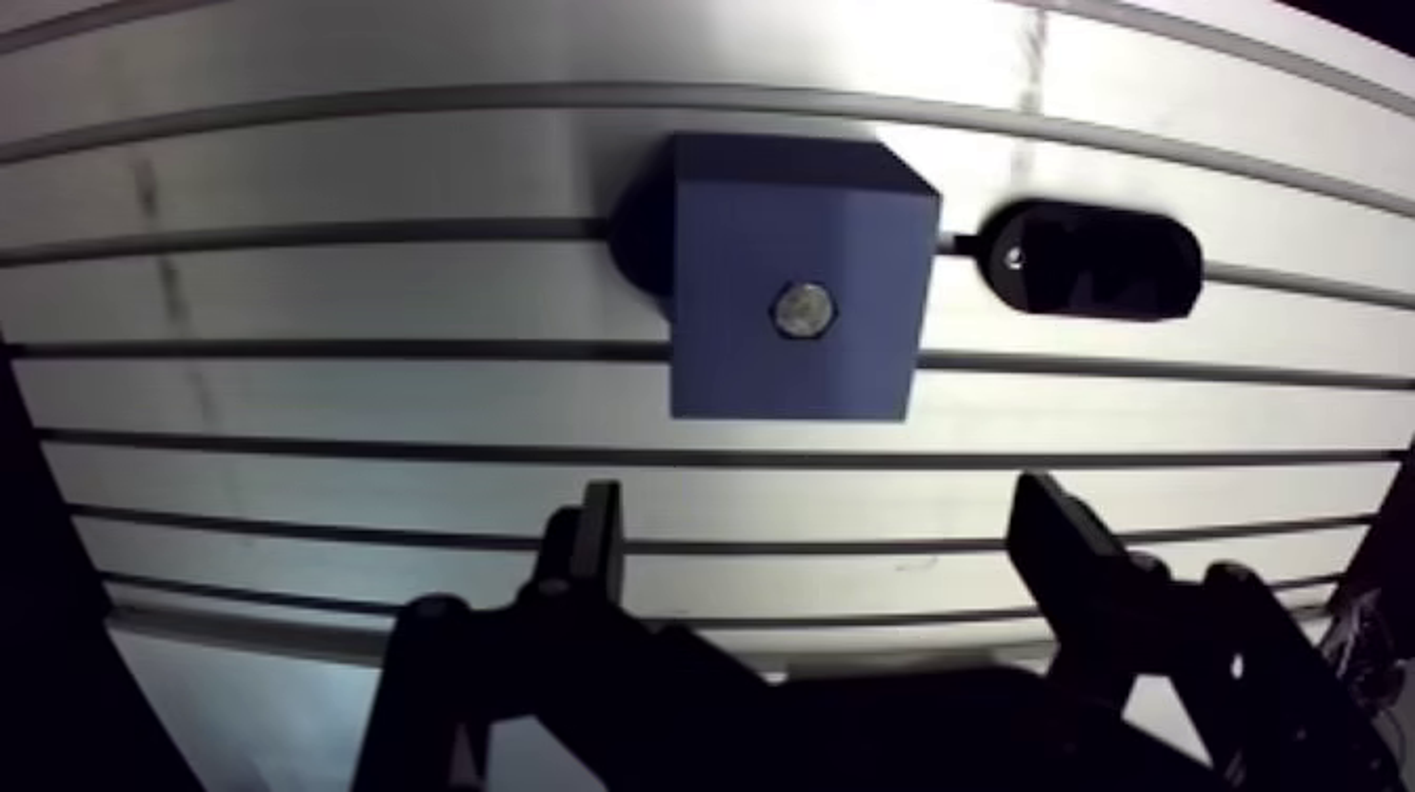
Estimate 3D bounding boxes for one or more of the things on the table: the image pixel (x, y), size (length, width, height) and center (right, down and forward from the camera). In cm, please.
- blue box: [790, 274]; [9.3, 7.5, 7.1]; [1.6, -4.4, 25.8] cm
- black oval device: [1037, 255]; [9.8, 4.0, 3.9]; [15.1, -5.3, 27.8] cm

